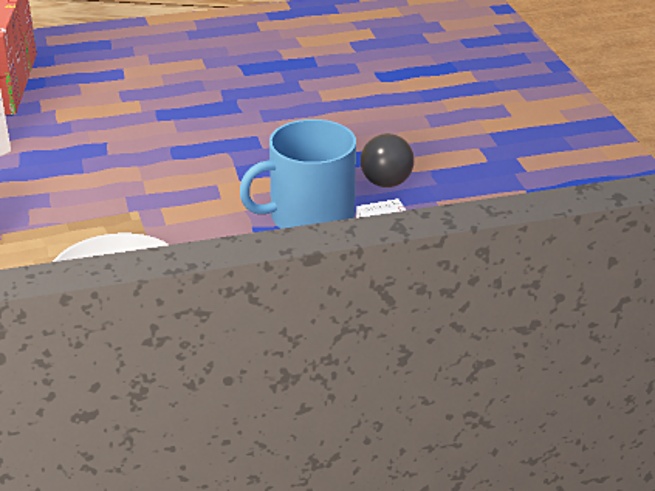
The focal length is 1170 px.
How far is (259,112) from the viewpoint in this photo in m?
1.37

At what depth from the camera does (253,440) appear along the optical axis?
0.49 meters

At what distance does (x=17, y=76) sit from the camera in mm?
1378

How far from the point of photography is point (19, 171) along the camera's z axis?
126.5 centimetres

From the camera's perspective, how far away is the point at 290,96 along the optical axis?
140.3 cm

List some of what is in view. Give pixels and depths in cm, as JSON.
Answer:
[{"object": "ball", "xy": [387, 160], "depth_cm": 120.3}, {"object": "mug", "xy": [305, 181], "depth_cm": 113.0}]

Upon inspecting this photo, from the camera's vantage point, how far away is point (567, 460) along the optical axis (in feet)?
1.82

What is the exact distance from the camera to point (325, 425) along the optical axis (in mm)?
501

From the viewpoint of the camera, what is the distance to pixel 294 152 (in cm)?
120.1
